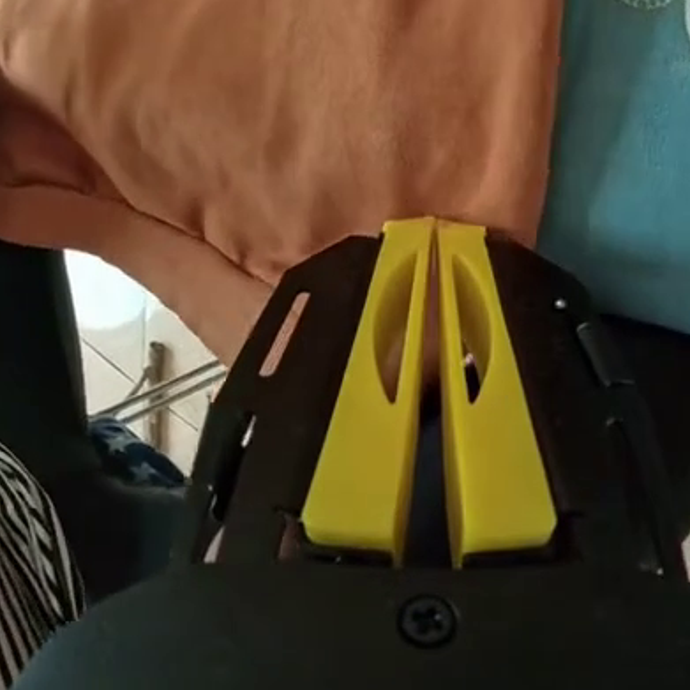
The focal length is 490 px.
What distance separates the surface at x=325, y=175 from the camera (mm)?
235mm.
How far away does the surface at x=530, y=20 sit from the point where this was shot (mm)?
161mm.
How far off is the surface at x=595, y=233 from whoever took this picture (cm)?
19.3cm.
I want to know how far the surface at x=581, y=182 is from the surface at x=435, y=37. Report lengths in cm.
9.3cm.
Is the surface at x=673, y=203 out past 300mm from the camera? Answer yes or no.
No.
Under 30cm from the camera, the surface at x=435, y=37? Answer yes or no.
Yes.
